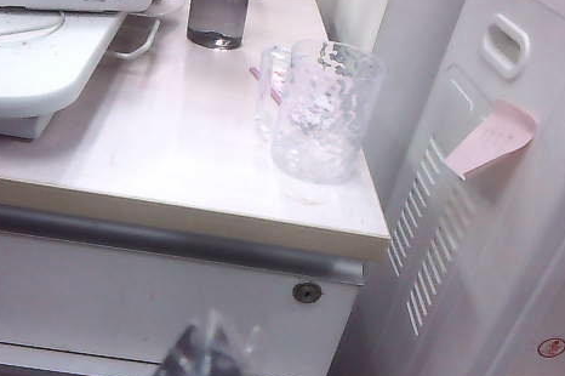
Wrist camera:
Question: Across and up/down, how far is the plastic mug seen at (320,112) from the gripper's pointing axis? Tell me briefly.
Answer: Move the gripper 5.8cm right and 11.9cm down.

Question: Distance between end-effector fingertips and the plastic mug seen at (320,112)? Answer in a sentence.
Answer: The distance from the fingertips to the plastic mug seen at (320,112) is 33.7cm.

